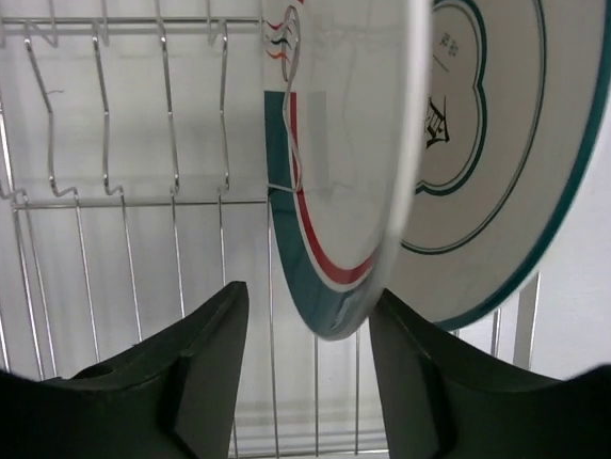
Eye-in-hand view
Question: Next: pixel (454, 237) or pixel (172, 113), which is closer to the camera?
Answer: pixel (454, 237)

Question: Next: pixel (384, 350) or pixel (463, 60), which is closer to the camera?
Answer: pixel (384, 350)

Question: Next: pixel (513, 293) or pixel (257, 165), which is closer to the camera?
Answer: pixel (513, 293)

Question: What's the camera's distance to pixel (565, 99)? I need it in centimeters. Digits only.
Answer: 11.0

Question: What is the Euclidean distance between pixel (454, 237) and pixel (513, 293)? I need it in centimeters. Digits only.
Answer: 4.4

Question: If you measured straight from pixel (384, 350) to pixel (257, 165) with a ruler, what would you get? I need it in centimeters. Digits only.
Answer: 19.7

